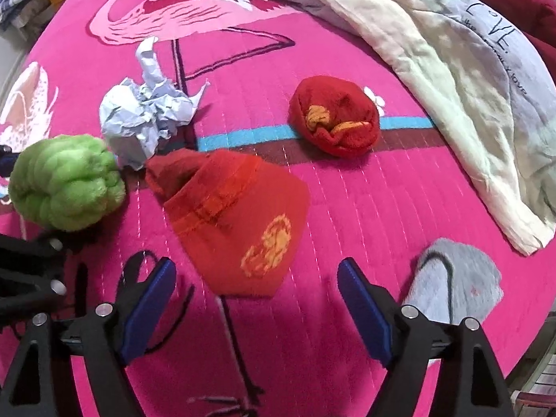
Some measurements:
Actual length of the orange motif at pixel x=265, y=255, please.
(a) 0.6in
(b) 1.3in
(b) 1.3in
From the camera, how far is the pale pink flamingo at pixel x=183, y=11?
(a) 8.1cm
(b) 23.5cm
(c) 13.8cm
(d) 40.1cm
(b) 23.5cm
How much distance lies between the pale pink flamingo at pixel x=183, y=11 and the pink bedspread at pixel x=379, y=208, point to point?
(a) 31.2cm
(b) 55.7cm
(a) 31.2cm
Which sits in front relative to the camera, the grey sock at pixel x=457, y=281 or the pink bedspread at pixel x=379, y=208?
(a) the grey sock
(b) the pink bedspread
(a) the grey sock
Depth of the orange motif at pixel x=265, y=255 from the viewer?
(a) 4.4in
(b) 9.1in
(a) 4.4in
